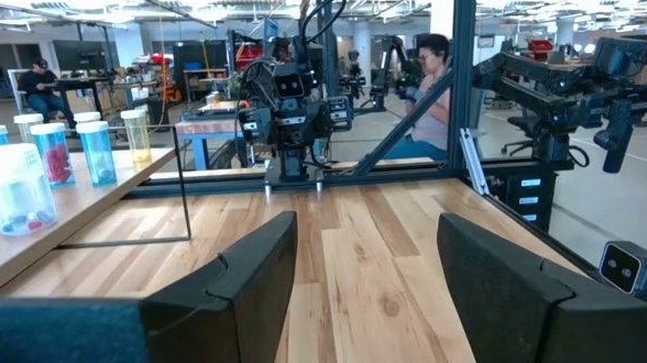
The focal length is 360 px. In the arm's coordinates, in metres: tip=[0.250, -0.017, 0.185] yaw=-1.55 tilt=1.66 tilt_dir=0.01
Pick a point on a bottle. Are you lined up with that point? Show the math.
Bottle: at (50, 132)
Where the gripper would land if lowered straight down: below the picture
Gap right in the picture ~ -0.297 m
Gap up in the picture ~ 0.243 m
Picture right, in the arm's axes = (cos(yaw), sin(yaw)) = (cos(-1.55), sin(-1.55)) = (0.021, -1.000)
Picture up, in the arm's axes = (-sin(yaw), cos(yaw)) = (1.000, 0.021)
Move = gap right * picture right + gap up * picture up = -0.297 * (0.021, -1.000) + 0.243 * (1.000, 0.021) = (0.237, 0.302) m
Goal = tip + move = (0.250, -0.017) + (0.237, 0.302) = (0.487, 0.285) m
Distance to move = sqrt(0.237**2 + 0.302**2) = 0.384 m
Lined up (within 0.02 m)? 0.384 >= 0.02, so no
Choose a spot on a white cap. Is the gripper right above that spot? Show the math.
White cap: at (91, 127)
Where the gripper would land if lowered straight down: below the picture
Gap right in the picture ~ -0.254 m
Gap up in the picture ~ 0.242 m
Picture right, in the arm's axes = (cos(yaw), sin(yaw)) = (cos(-1.55), sin(-1.55)) = (0.021, -1.000)
Picture up, in the arm's axes = (-sin(yaw), cos(yaw)) = (1.000, 0.021)
Move = gap right * picture right + gap up * picture up = -0.254 * (0.021, -1.000) + 0.242 * (1.000, 0.021) = (0.237, 0.259) m
Goal = tip + move = (0.250, -0.017) + (0.237, 0.259) = (0.487, 0.242) m
Distance to move = sqrt(0.237**2 + 0.259**2) = 0.351 m
Lined up (within 0.02 m)? 0.351 >= 0.02, so no
